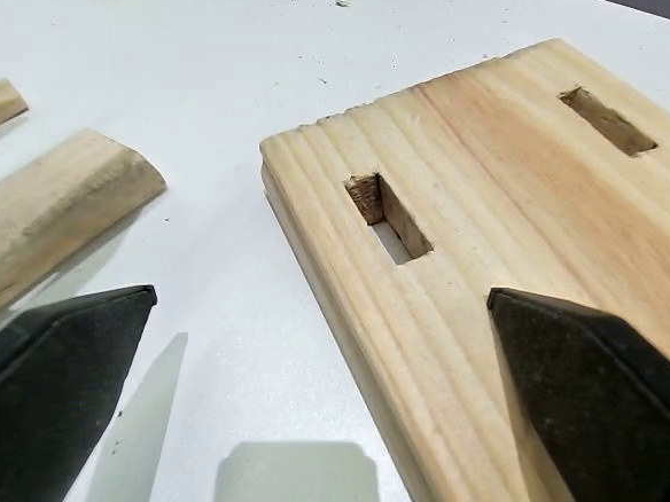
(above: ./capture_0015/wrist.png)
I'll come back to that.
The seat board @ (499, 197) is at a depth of 12.0 cm.
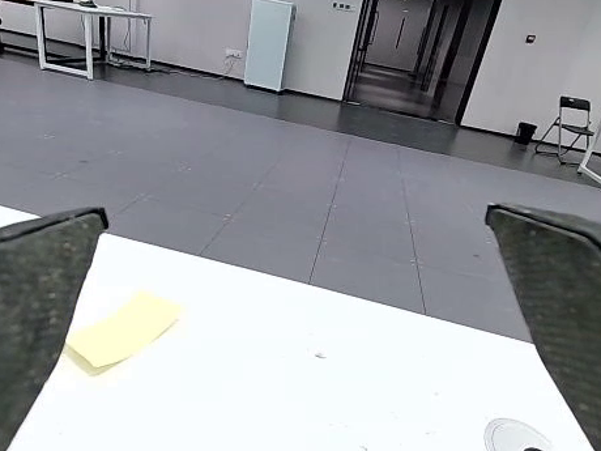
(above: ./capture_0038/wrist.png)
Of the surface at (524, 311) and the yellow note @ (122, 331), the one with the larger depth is the yellow note @ (122, 331).
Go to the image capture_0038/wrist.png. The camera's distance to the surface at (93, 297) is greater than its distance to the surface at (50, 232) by 29.5 cm.
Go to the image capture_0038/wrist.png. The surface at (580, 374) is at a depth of 6.6 cm.
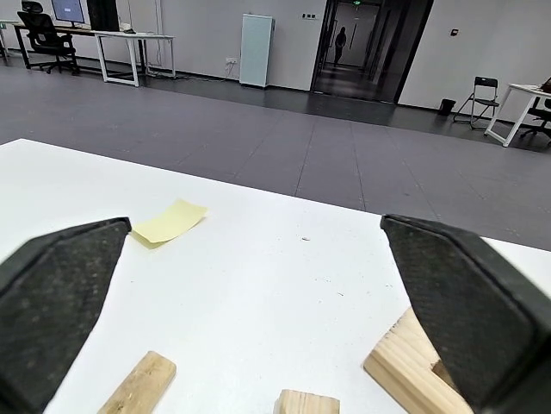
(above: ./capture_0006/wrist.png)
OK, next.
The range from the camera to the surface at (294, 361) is 20.0 cm.
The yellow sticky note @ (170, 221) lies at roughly 32.3 cm from the camera.
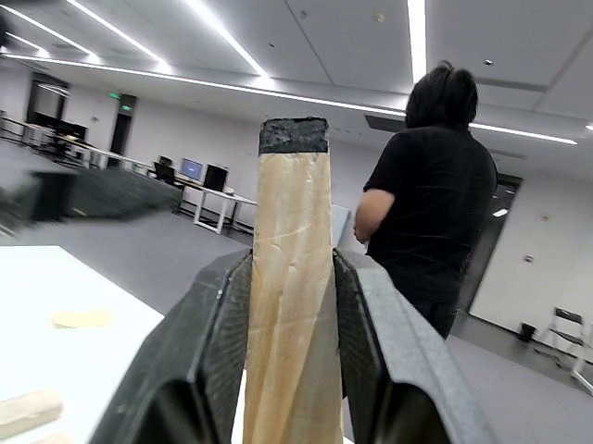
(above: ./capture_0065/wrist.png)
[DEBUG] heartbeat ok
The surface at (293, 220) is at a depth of 9.7 cm.
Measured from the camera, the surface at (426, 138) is 88.1 cm away.
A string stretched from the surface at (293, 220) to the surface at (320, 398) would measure 5.6 cm.
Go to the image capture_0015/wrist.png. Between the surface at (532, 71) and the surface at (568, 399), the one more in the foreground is the surface at (568, 399).
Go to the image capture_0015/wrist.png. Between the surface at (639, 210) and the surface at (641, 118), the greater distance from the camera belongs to the surface at (641, 118).
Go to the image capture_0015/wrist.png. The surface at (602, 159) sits 12.9 cm from the camera.
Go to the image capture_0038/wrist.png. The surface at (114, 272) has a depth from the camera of 40.7 cm.
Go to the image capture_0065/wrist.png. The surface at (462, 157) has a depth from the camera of 88.4 cm.
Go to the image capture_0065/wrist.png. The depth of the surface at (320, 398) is 8.5 cm.
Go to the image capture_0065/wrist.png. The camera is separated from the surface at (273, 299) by 9.1 cm.
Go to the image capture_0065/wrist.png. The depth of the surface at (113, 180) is 15.5 cm.
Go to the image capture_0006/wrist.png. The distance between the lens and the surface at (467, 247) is 6.1 cm.
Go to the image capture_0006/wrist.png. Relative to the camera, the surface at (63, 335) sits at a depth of 6.3 cm.
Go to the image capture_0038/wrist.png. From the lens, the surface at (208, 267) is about 44.1 cm away.
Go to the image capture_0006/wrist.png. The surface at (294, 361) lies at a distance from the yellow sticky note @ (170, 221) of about 21.6 cm.
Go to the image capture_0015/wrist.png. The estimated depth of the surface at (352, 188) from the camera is 12.6 cm.
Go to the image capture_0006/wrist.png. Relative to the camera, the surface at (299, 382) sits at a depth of 18.8 cm.
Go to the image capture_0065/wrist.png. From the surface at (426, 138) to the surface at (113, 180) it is 93.3 cm.
